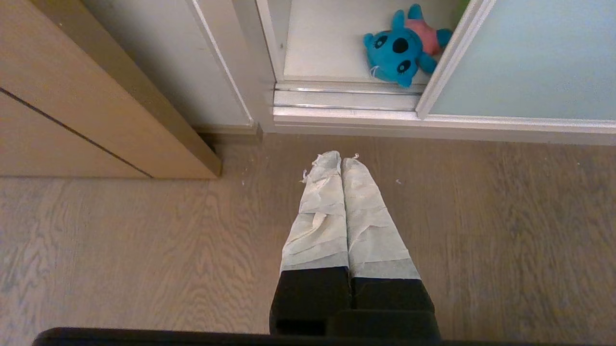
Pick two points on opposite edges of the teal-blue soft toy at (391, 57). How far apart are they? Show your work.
True size ≈ 17.0 cm
Edges: (370, 74), (432, 28)
Size in pixels = √((432 - 370)² + (74 - 28)²) = 77 px
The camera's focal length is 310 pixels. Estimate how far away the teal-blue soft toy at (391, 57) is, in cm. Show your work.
Depth = focal length · true size / size in pixels = 310 · 17.0 / 77 = 68.4 cm
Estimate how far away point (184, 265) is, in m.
0.692
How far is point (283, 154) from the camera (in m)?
0.770
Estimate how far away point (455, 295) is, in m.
0.645
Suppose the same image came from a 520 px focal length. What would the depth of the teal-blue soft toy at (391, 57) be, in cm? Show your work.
Depth = focal length · true size / size in pixels = 520 · 17.0 / 77 = 114.8 cm
